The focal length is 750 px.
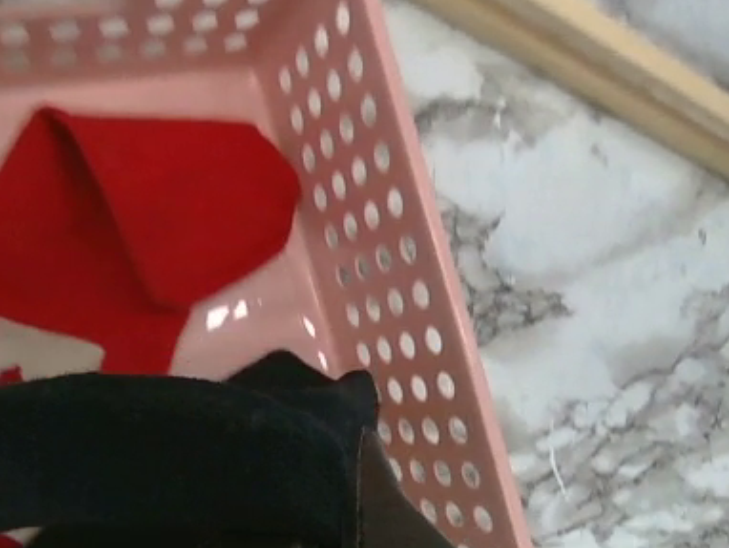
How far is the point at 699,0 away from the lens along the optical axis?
0.436 m

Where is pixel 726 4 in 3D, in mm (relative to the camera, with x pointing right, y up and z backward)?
(210, 156, -445)

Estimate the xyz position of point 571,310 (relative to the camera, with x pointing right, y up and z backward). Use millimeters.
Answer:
(99, -18, -355)

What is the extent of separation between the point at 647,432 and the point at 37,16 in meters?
0.313

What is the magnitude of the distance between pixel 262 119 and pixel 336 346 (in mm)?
93

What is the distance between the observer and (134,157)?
0.239 metres

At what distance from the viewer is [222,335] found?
27.7 centimetres

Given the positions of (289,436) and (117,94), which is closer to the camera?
(289,436)

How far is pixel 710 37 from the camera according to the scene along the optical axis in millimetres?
435

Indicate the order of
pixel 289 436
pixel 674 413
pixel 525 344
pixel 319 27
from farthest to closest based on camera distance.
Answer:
pixel 674 413 > pixel 525 344 > pixel 319 27 > pixel 289 436

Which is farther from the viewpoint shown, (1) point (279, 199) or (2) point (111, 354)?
(1) point (279, 199)

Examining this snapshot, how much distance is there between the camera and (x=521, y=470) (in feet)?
1.074

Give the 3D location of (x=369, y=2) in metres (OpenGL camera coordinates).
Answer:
(0.002, 0.080, -0.232)

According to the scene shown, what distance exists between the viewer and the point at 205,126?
0.872 ft

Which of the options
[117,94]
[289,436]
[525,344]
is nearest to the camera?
[289,436]

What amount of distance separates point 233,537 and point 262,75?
23.5cm

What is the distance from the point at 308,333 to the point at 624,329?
0.170 m

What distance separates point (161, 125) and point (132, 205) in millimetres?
32

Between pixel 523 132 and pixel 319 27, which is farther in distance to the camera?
pixel 523 132

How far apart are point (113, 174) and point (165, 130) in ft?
0.095

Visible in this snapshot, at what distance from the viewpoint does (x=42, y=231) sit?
0.782 feet

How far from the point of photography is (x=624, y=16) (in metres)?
0.406

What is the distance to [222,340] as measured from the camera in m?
0.276
